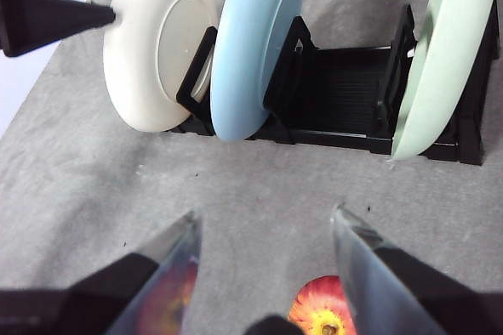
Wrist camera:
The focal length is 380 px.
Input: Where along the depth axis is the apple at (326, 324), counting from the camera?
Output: 26.2 cm
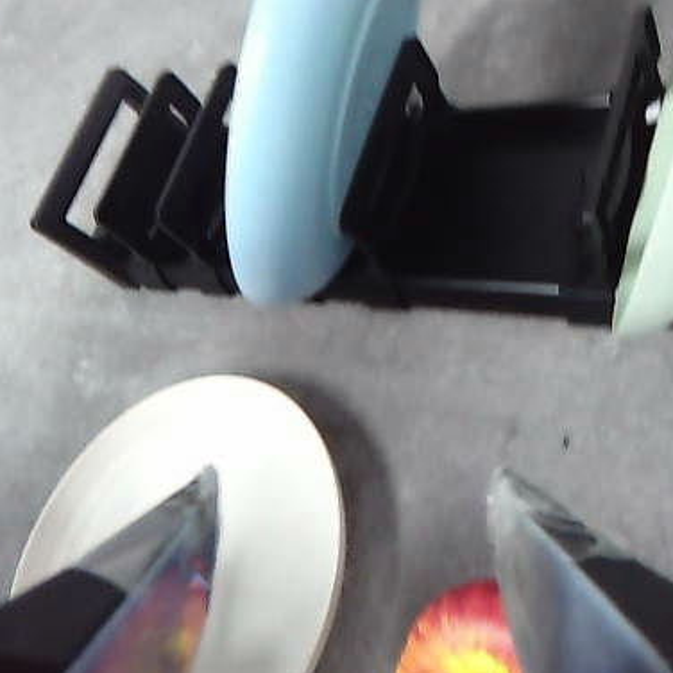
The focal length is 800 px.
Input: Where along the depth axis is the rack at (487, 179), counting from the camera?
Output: 42.0 cm
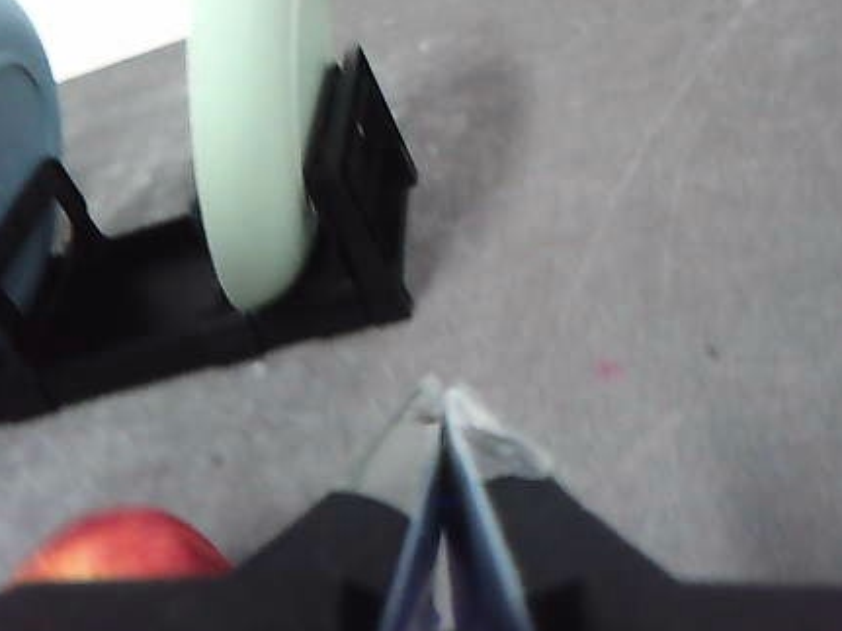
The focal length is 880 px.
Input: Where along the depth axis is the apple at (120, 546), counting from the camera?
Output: 25.1 cm
